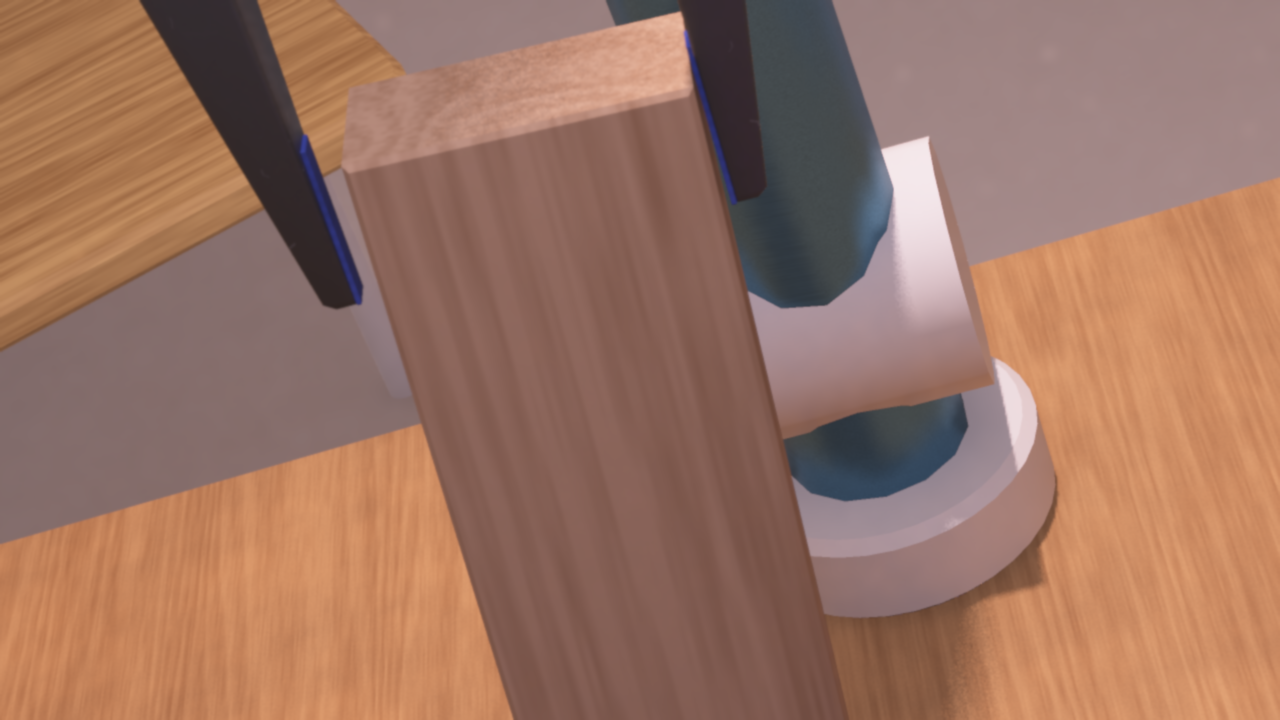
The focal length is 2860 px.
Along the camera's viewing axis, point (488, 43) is 272 cm out.
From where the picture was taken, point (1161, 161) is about 224 cm away.
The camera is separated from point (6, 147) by 184 cm.
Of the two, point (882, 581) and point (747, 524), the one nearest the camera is point (747, 524).
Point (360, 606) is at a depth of 102 cm.
